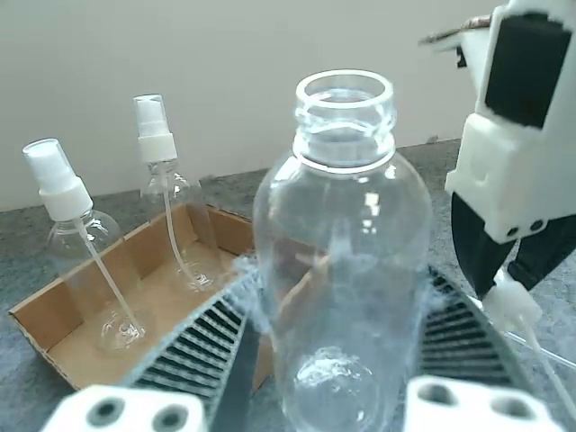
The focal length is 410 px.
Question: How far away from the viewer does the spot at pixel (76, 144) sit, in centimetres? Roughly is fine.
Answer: 43 centimetres

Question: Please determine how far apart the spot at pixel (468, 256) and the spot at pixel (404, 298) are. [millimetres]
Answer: 93 millimetres

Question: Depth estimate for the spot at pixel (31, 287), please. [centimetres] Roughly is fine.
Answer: 34 centimetres

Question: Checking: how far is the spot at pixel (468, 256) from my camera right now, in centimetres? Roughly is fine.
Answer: 18 centimetres

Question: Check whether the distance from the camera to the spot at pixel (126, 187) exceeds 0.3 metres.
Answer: yep

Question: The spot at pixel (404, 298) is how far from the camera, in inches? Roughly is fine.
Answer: 4 inches

